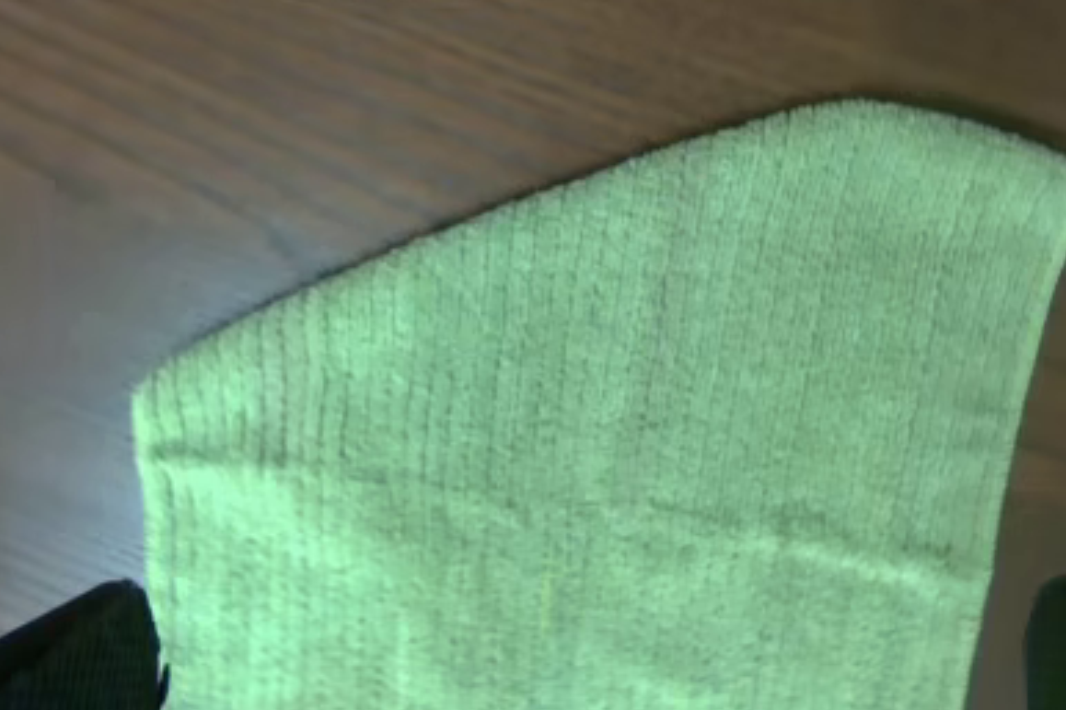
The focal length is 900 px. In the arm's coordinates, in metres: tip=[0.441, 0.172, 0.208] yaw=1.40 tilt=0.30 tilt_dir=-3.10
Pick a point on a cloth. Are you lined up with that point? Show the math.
Cloth: pixel (575, 476)
Where the gripper would land: (620, 335)
Error right in the image ≈ -0.014 m
Error up in the image ≈ -0.052 m
Image right, in the arm's axes = (cos(yaw), sin(yaw)) = (cos(1.40), sin(1.40)) = (0.170, 0.985)
Image up, in the arm's axes = (-sin(yaw), cos(yaw)) = (-0.985, 0.170)
Move = error right × image right + error up × image up = -0.014 × (0.170, 0.985) + (-0.052) × (-0.985, 0.170) = (0.049, -0.023) m
New position = tip + move = (0.441, 0.172) + (0.049, -0.023) = (0.490, 0.149) m
Distance to move = √(0.049² + (-0.023)²) = 0.054 m
Lined up (within 0.02 m)? 0.054 ≥ 0.02, so no
